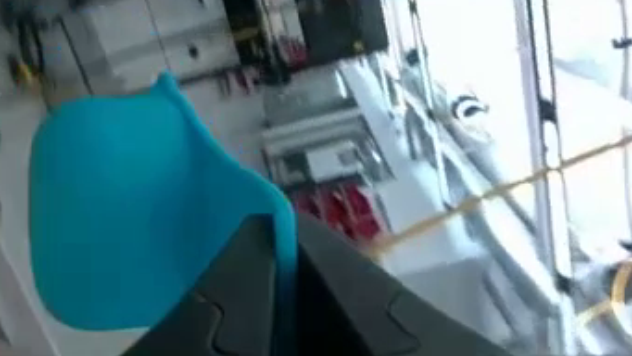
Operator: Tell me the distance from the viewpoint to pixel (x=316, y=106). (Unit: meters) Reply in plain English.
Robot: Pixel (x=316, y=106) appears at a camera distance of 5.77 meters.
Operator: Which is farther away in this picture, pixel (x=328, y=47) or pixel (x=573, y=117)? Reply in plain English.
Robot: From the camera's viewpoint, the farther of pixel (x=328, y=47) and pixel (x=573, y=117) is pixel (x=573, y=117).
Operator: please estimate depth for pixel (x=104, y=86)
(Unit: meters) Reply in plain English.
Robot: From the look of it, pixel (x=104, y=86) is 2.78 meters from the camera.
